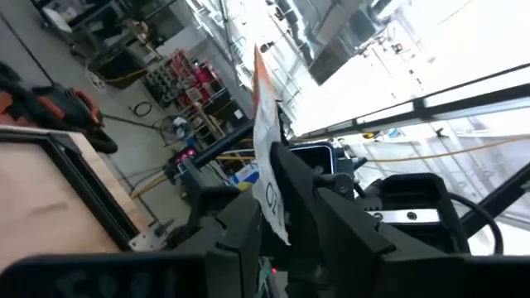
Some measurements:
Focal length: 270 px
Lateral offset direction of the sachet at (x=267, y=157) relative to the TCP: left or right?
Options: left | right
left
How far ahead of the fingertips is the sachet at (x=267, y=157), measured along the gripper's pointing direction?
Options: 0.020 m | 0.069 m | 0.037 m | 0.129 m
0.020 m
